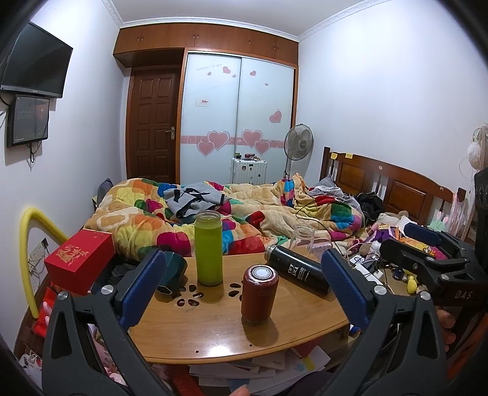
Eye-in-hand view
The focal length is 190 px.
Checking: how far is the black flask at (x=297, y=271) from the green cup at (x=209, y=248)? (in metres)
~0.233 m
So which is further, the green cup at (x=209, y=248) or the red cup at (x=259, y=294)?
The green cup is deeper.
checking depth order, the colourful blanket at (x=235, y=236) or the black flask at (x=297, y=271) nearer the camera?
That's the black flask.
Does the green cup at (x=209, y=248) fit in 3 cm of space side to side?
Nope.
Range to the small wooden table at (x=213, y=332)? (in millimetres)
It's about 295 mm away.
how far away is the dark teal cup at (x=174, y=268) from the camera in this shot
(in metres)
Around 0.392 m.
